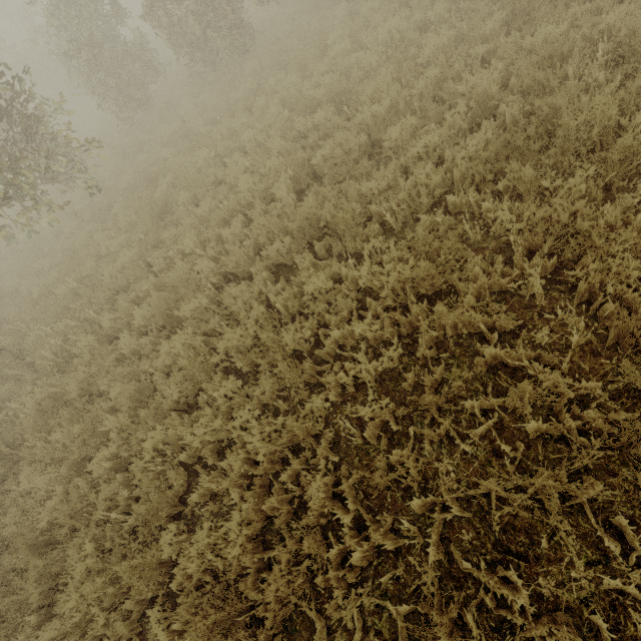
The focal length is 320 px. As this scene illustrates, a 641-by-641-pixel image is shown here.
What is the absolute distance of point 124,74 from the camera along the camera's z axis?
450 inches

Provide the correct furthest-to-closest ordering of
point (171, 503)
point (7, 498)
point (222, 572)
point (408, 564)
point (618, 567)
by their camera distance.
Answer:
point (7, 498), point (171, 503), point (222, 572), point (408, 564), point (618, 567)

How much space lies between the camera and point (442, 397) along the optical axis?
338 centimetres

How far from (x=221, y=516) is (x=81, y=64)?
15.0m

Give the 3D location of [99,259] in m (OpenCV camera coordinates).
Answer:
(-6.53, -1.79, 9.48)

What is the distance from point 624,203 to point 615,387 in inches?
83.8

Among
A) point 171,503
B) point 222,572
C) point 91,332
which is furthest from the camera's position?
point 91,332

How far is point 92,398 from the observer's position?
662 centimetres

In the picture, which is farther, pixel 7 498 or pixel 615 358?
pixel 7 498

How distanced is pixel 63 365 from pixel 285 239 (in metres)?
5.62

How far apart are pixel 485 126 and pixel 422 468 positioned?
5168 millimetres

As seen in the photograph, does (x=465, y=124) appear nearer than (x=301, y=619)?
No

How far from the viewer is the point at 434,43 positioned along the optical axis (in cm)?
595

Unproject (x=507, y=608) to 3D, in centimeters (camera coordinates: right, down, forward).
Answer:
(155, 239, 266)

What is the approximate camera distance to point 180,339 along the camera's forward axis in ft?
17.9

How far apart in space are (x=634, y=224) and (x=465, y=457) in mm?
2876

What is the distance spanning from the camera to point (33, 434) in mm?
6508

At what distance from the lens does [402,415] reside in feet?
12.3

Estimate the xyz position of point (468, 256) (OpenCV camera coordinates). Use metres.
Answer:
(1.97, -0.85, 4.28)

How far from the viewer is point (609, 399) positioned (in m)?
2.99

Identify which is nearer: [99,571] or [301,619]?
[301,619]

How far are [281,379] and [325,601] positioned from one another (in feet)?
8.38

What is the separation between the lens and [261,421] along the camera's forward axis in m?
4.29
